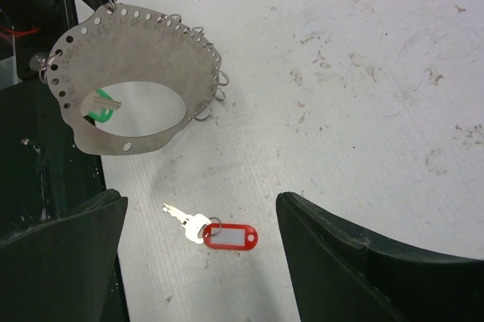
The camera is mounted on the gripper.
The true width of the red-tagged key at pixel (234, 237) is 2 cm.
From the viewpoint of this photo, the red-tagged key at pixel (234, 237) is 26 cm away.
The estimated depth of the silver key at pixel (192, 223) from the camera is 27 cm.
